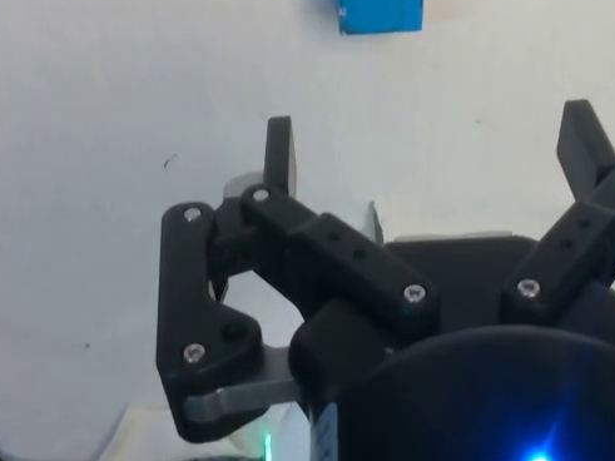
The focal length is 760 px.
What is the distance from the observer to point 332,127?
0.545 metres

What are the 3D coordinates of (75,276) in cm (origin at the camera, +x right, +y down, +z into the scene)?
(-18.7, 3.7, 62.7)

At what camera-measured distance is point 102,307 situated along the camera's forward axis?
650 mm

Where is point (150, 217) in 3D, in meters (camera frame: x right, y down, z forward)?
(-0.120, -0.010, 0.592)

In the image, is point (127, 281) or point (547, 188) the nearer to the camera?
point (547, 188)

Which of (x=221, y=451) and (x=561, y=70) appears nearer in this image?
(x=561, y=70)

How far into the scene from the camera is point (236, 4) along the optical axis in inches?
19.18

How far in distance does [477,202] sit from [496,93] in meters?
0.095

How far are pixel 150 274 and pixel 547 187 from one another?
32.5cm

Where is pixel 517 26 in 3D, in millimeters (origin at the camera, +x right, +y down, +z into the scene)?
(139, -134, 502)

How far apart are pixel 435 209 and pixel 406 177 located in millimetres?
41

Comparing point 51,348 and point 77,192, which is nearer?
point 77,192

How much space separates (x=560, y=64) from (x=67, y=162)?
35.4cm

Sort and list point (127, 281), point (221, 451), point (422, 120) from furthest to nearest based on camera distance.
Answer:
point (221, 451) → point (127, 281) → point (422, 120)

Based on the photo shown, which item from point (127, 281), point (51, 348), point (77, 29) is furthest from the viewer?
point (51, 348)

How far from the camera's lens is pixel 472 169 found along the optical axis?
573mm

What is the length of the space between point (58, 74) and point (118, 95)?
1.56 inches

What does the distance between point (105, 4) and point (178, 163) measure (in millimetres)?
123

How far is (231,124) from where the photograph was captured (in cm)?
54.2

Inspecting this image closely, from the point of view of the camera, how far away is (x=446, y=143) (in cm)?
55.7

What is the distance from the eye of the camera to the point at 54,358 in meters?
0.687

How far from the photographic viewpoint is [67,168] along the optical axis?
56.1cm

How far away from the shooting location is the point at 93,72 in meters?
0.514
